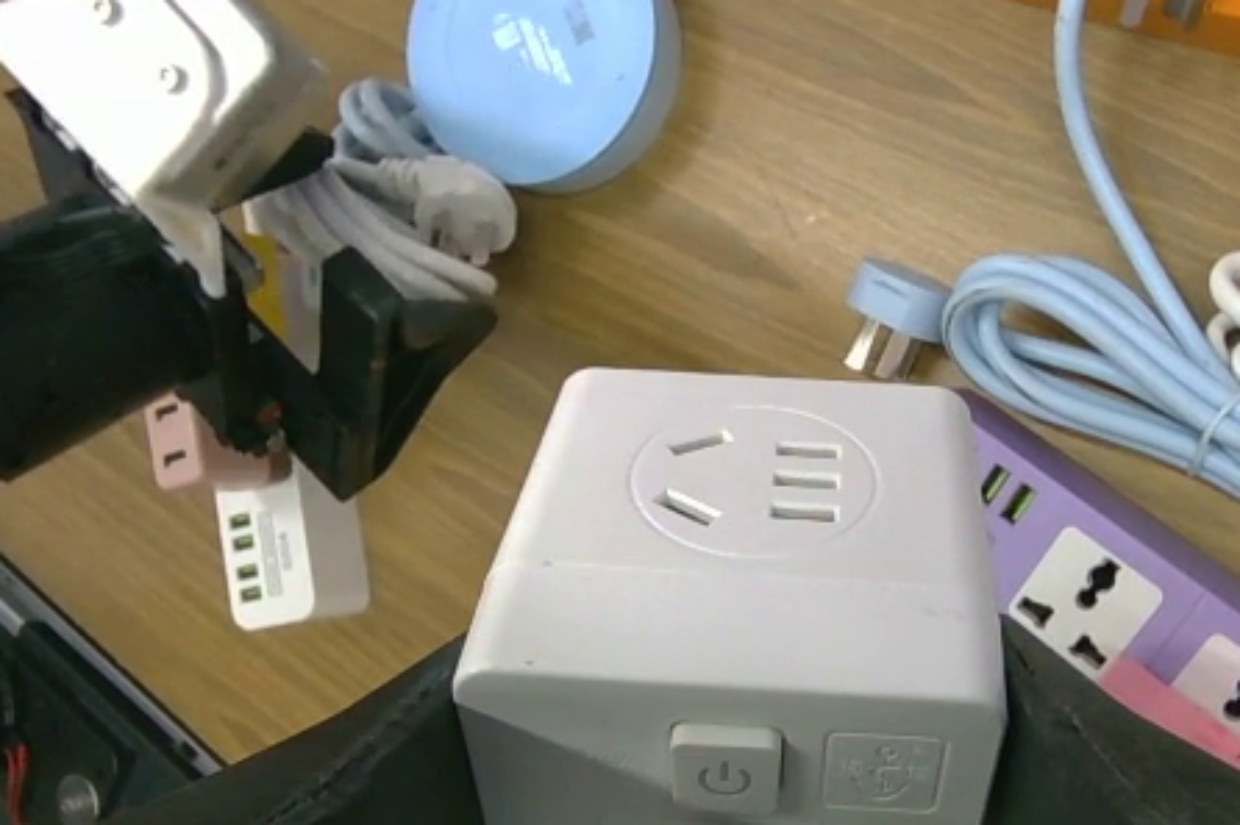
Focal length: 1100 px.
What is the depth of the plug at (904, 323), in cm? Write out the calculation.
Actual span ≈ 2.5 cm
Opposite edges: (862, 316), (941, 330)
Apparent span = √((941 − 862)² + (330 − 316)²) = 80 px
Distance = focal length × actual span / apparent span = 1100 × 2.5 / 80 = 34.4 cm
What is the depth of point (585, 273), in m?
0.425
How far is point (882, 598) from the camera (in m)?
0.123
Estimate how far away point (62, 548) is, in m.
0.557
